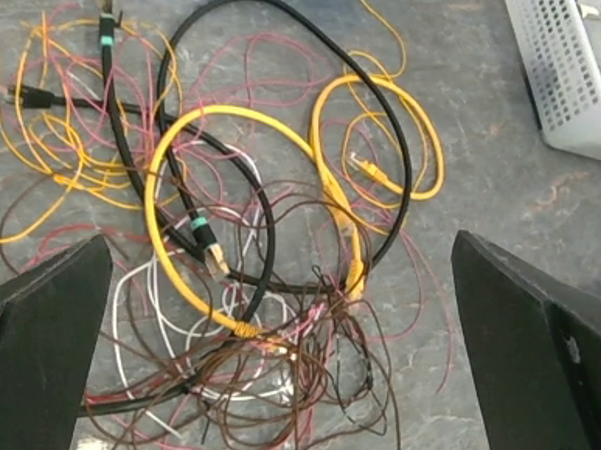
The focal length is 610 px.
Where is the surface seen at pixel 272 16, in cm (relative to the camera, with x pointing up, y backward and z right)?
(19.3, -54.7, -2.6)

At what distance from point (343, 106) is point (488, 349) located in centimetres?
45.9

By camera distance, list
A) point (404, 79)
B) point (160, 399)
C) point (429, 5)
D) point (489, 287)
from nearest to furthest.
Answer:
1. point (489, 287)
2. point (160, 399)
3. point (404, 79)
4. point (429, 5)

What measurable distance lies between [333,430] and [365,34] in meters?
0.387

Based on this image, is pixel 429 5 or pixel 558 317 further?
pixel 429 5

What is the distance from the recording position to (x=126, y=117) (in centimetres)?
42.5

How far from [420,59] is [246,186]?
0.302 meters

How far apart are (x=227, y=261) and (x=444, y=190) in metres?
0.270

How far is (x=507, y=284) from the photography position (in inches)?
4.51

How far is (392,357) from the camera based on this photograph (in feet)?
1.651

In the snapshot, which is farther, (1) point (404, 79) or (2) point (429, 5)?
(2) point (429, 5)

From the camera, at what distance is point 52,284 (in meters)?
0.114

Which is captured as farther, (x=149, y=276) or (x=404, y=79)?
(x=404, y=79)

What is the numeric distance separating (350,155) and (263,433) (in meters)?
0.250

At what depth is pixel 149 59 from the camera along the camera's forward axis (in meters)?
0.452

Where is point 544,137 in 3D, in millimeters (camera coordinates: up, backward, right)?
(110, -759, 305)

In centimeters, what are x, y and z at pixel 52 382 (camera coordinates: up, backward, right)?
(-2.9, -11.5, -4.7)

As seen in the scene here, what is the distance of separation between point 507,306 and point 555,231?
0.646 meters

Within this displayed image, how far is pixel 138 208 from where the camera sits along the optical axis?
1.319 feet

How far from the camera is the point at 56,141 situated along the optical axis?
390 millimetres

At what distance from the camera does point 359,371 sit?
0.477 m

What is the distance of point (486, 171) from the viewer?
66.6 centimetres

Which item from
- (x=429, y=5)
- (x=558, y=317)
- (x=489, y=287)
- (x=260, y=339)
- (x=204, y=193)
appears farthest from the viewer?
(x=429, y=5)
